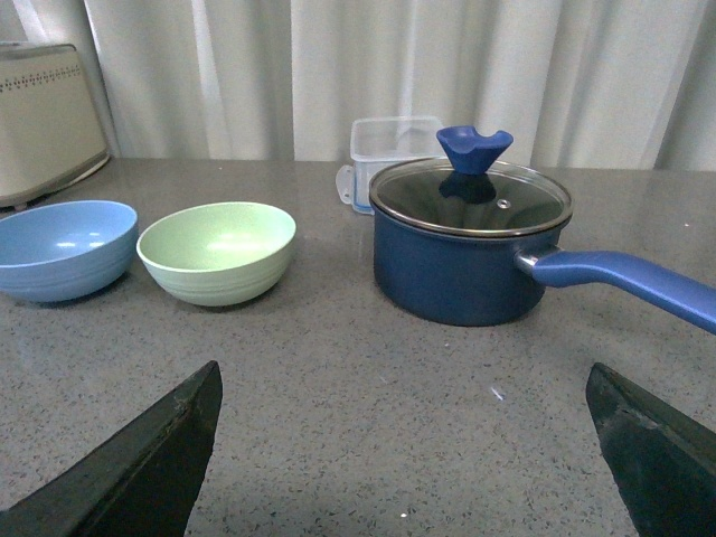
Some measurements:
**Grasp planning: width of the green bowl seen at [217, 252]? I need it in centimetres.**
Around 12.3 cm, I'd say.

**In this picture, how far from the camera is the green bowl seen at [217, 252]? I need it in centimetres.**
I'd estimate 43.6 cm.

